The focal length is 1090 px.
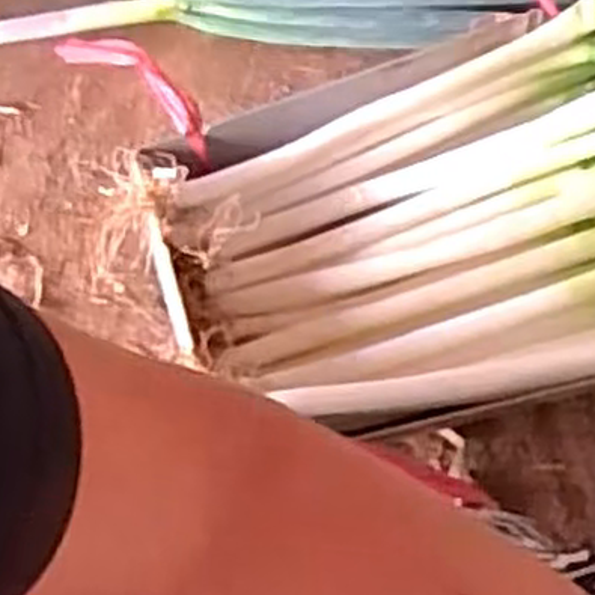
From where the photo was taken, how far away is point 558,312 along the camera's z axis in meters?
0.843

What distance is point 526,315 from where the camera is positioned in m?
0.839

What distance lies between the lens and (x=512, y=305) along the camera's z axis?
2.734 feet

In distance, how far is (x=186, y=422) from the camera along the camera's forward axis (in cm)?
31.6

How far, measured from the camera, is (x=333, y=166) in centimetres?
86.9

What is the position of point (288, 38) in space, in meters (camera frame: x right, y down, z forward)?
(-0.008, -0.247, 1.018)

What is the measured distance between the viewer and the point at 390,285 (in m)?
0.852

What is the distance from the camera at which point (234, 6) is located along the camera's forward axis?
1015 millimetres

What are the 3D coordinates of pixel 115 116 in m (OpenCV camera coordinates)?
(-0.167, -0.165, 0.979)

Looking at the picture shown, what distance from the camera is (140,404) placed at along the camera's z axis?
30.7 centimetres

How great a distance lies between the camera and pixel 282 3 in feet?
3.312
